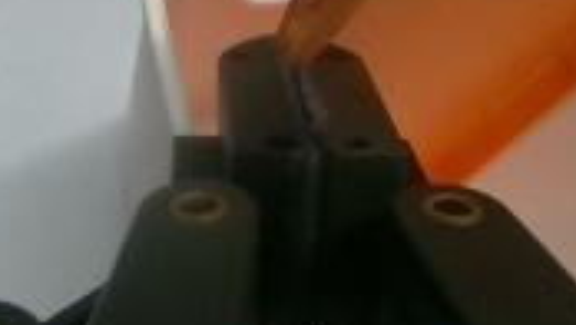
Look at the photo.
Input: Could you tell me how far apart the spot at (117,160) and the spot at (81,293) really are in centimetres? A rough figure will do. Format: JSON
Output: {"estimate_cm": 4}
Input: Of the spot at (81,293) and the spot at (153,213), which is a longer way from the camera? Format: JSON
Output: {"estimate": "spot at (81,293)"}
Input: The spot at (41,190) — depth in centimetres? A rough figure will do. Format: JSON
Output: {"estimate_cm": 18}
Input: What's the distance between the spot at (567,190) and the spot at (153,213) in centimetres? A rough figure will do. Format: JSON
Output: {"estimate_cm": 12}
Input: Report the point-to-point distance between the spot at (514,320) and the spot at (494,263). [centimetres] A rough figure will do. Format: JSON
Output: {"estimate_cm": 1}
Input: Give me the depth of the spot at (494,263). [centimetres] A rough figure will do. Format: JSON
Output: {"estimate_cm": 7}
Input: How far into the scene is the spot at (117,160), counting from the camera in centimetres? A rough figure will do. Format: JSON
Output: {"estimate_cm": 19}
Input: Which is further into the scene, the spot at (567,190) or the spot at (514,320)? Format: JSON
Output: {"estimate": "spot at (567,190)"}
